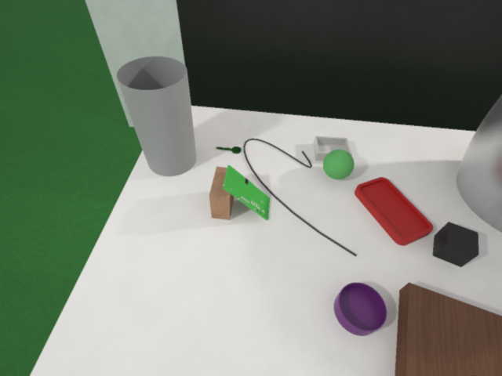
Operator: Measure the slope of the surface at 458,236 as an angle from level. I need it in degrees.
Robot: 0°
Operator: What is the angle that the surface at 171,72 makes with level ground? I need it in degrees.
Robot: 89°
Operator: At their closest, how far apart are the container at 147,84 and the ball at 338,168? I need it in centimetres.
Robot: 24.4 cm
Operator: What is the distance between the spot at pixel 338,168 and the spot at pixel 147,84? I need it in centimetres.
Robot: 36.4 cm
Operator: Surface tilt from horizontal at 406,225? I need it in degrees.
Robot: 0°
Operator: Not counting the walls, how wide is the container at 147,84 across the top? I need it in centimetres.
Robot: 10.0 cm
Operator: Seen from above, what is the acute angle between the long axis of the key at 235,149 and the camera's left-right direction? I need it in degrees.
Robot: 8°
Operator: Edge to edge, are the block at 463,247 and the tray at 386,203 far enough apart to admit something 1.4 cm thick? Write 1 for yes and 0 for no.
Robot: 0
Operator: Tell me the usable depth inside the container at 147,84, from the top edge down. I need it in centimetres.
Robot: 17.9 cm
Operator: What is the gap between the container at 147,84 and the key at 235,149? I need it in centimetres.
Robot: 4.3 cm
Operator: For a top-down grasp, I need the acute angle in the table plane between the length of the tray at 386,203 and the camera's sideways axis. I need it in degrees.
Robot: 66°
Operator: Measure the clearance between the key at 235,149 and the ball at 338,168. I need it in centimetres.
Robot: 16.6 cm
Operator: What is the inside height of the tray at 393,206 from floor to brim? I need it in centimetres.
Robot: 0.8 cm
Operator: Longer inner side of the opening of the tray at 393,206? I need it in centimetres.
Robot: 11.6 cm
